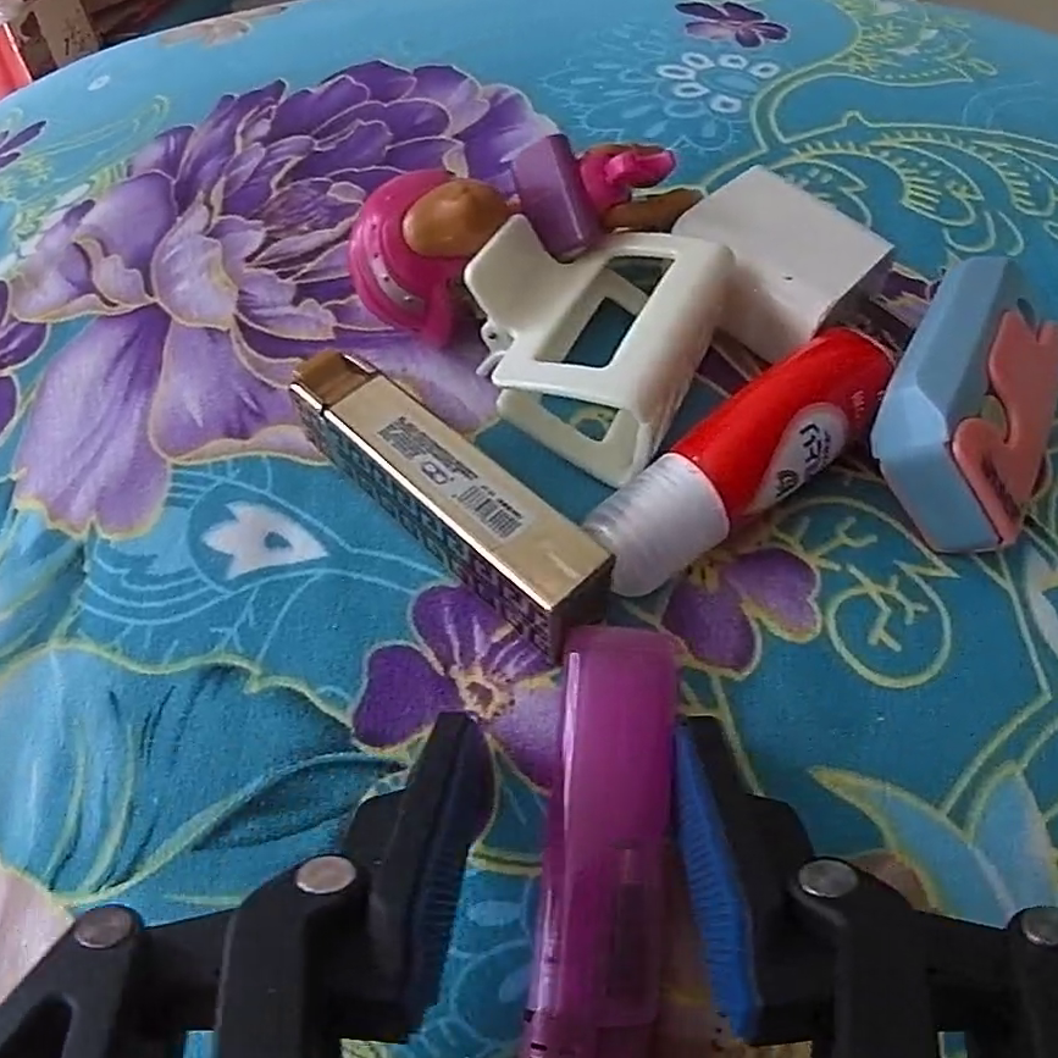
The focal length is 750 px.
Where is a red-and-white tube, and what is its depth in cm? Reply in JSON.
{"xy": [795, 419], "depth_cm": 13.6}
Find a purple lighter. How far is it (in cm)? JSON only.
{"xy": [598, 936], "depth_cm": 9.9}
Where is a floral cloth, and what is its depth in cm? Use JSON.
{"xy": [28, 622], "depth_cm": 14.3}
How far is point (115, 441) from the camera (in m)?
0.169
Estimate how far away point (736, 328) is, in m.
0.164
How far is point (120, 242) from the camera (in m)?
0.208
